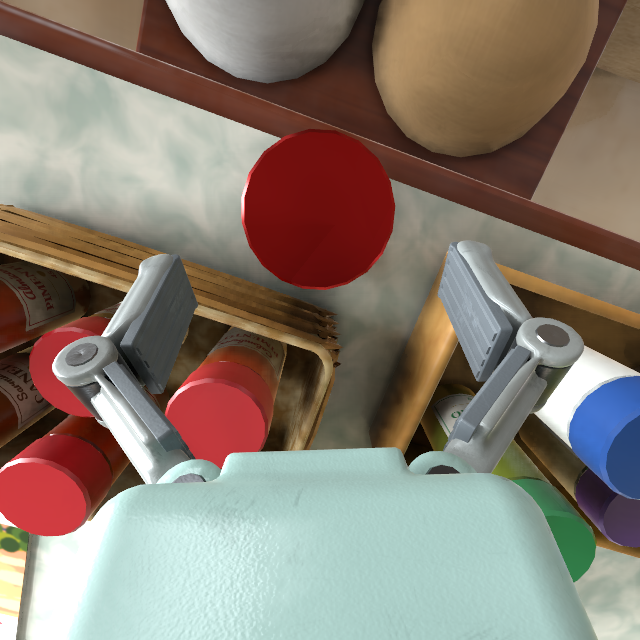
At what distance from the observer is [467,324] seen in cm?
11.4

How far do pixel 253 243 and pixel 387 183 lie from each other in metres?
0.064

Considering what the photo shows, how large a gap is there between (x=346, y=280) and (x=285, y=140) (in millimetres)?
64

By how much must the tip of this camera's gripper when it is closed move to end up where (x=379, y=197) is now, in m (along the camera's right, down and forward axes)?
(0.027, -0.035, 0.017)

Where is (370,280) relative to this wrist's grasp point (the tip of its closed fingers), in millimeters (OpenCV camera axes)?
(39, -11, 123)

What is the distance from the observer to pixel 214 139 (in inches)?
9.13

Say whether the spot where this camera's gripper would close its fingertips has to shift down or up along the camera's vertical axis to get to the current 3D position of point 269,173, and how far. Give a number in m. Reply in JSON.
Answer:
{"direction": "up", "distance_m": 0.044}

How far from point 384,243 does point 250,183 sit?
6.4 cm

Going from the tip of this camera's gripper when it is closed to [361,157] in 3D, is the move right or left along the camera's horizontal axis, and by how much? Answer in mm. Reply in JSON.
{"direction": "right", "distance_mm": 19}

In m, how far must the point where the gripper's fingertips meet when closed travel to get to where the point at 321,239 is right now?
0.029

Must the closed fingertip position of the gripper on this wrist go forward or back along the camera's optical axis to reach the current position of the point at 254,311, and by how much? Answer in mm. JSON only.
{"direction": "forward", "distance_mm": 62}

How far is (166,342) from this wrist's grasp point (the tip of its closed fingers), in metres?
0.058

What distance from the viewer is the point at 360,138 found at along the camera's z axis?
0.235m

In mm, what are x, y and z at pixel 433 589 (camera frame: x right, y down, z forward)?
(14, 34, 44)

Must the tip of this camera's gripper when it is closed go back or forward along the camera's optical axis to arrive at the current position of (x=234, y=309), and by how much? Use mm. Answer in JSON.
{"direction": "forward", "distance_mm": 52}

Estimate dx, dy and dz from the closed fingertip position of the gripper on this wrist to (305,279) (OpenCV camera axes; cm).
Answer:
(-0.5, -0.1, 2.7)

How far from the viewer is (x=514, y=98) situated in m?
0.405

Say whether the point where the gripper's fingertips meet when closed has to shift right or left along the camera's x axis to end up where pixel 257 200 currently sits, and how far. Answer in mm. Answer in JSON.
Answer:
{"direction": "left", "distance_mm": 25}

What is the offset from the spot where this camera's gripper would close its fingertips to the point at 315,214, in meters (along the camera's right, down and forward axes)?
(0.000, -0.028, 0.019)

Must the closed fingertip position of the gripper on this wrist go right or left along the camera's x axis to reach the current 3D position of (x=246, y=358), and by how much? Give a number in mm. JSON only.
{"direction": "left", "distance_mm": 38}
